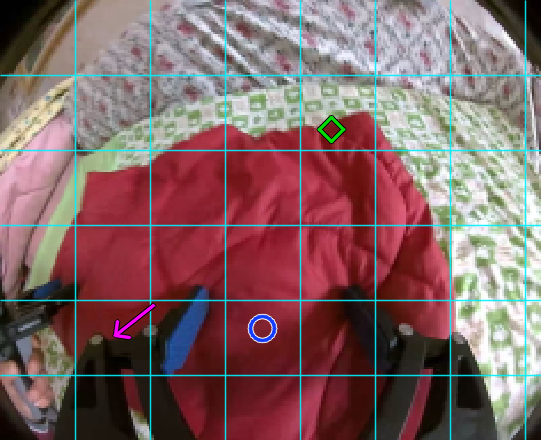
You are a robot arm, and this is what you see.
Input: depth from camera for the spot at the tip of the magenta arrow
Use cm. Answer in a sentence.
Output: The depth at the spot at the tip of the magenta arrow is 10.2 cm.
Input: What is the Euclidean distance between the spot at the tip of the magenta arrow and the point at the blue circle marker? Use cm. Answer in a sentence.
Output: The direct distance between the spot at the tip of the magenta arrow and the point at the blue circle marker works out to 11.0 cm.
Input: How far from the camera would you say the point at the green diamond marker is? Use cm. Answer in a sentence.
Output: Looking through the camera, the point at the green diamond marker is about 17.5 cm away.
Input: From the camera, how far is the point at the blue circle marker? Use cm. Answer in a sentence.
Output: The distance between the lens and the point at the blue circle marker is 9.8 cm.
